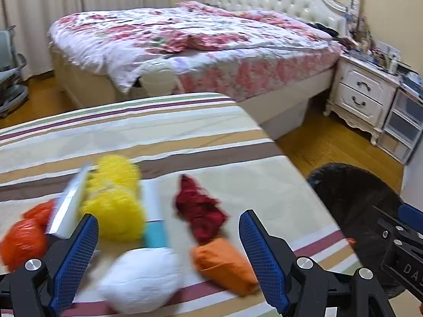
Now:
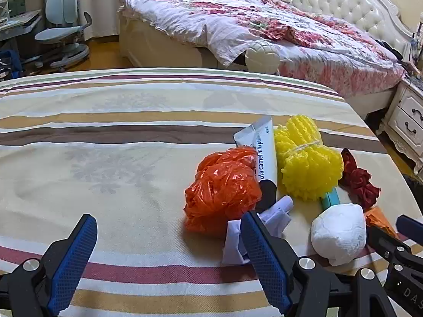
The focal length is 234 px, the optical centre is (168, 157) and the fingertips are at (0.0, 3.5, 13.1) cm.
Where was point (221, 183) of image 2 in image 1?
[10, 241]
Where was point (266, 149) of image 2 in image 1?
[67, 200]
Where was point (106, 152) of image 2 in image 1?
out of view
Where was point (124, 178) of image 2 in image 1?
out of view
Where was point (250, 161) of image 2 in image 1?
[43, 216]
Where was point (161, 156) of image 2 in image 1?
[10, 213]
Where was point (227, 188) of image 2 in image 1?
[11, 245]
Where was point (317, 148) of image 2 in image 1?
[103, 194]
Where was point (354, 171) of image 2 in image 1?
[189, 201]
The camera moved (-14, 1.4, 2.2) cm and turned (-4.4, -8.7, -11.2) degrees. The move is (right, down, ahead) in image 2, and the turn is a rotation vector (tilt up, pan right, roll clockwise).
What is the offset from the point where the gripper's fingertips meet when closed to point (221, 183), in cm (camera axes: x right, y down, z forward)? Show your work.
Match in image 1: (10, 241)
Lens distortion: too large to triangulate
Estimated depth ~ 14.1 cm
Right of the camera = (x - centre x) * depth / focal length = (221 - 168) * 14.1 / 234 = 3.2 cm
Down from the camera = (y - centre y) * depth / focal length = (183 - 157) * 14.1 / 234 = 1.6 cm
Offset = (right, down, depth) - fingertips = (3.2, 1.6, 14.1) - (0.0, 3.5, 13.1) = (3.2, -1.9, 1.0) cm
Is that point where the fingertips would close? maybe
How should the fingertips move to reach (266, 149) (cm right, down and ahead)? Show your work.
Match in image 1: (67, 200)
Lens distortion: too large to triangulate
Estimated depth ~ 17.3 cm
Right of the camera ~ 7.7 cm
Down from the camera ~ -0.6 cm
Offset = (right, down, depth) - fingertips = (7.7, -0.6, 17.3) - (0.0, 3.5, 13.1) = (7.7, -4.1, 4.2) cm
Is that point where the fingertips would close? no
